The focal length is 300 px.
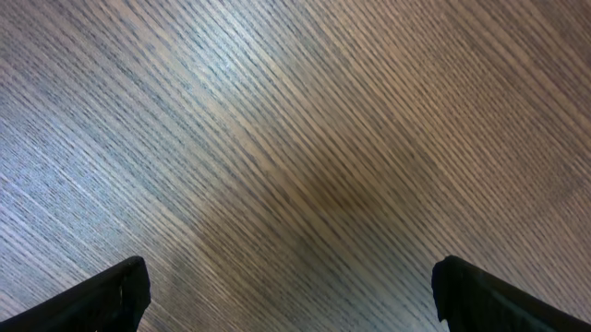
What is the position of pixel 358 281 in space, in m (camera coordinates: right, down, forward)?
(0.026, 0.048, 0.126)

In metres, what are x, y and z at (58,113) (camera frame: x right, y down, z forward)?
(-0.092, -0.021, 0.115)

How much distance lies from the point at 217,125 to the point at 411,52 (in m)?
0.082

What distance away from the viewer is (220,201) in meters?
0.121

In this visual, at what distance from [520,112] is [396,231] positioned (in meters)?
0.071

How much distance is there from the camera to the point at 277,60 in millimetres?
116

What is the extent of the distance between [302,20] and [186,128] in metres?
0.062

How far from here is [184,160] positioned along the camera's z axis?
119 millimetres

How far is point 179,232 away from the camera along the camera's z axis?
0.397ft

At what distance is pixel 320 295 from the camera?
0.126 m

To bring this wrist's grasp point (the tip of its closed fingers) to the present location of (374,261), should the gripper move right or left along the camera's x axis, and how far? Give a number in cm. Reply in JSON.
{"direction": "right", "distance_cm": 3.3}

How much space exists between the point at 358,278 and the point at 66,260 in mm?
120

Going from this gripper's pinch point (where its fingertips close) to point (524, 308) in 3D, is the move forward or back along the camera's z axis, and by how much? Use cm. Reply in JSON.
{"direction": "back", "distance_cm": 3.3}

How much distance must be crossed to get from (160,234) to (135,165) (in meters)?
0.029

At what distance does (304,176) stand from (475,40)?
87mm

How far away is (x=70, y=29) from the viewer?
112mm

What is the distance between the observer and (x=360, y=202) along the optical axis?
12.3 centimetres

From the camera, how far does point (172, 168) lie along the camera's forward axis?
0.389 ft

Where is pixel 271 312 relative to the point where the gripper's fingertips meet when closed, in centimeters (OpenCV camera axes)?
(-1.0, 2.8, 3.0)

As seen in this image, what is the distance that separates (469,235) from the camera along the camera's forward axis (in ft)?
0.413

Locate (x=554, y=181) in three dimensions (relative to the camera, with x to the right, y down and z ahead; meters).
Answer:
(0.109, 0.006, 0.125)

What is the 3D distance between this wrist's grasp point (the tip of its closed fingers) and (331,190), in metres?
0.039
